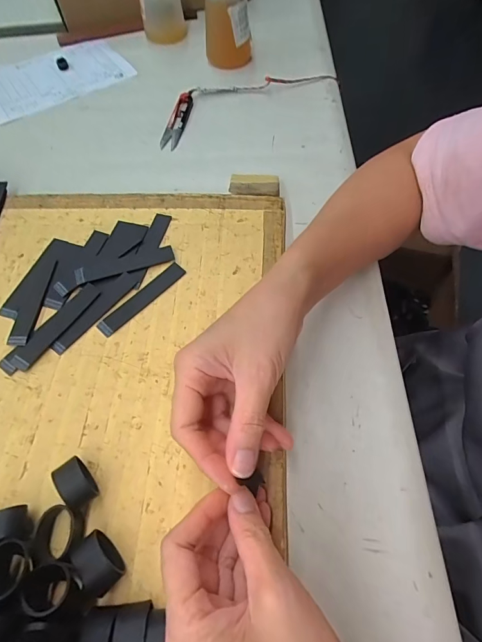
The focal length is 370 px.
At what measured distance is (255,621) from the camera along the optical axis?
0.167m

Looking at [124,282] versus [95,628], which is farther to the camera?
[124,282]

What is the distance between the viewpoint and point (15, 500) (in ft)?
0.833

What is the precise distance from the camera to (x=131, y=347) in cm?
31.0

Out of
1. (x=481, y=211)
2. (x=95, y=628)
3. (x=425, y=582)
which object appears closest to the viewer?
(x=95, y=628)

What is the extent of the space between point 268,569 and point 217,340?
124 mm

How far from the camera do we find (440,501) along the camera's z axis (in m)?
0.310

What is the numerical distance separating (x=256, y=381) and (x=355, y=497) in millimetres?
122

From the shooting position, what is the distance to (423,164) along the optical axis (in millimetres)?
310

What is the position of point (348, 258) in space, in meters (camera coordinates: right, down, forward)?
(0.087, -0.051, 0.297)

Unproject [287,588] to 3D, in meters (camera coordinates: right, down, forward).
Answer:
(0.022, 0.127, 0.174)

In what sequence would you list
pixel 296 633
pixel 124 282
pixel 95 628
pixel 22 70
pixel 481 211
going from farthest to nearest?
pixel 22 70 → pixel 124 282 → pixel 481 211 → pixel 95 628 → pixel 296 633

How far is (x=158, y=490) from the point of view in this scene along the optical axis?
255 mm

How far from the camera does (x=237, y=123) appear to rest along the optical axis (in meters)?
0.470

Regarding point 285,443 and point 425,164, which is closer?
point 285,443

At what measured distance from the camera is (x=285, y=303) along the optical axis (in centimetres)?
23.5

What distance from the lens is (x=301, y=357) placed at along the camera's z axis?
31.4cm

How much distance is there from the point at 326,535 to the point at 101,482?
0.528ft

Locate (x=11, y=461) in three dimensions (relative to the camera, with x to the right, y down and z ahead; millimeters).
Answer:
(-168, 103, 267)

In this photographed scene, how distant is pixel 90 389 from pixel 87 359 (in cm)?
2.7

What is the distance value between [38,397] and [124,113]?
408mm

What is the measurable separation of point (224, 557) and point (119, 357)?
167 millimetres
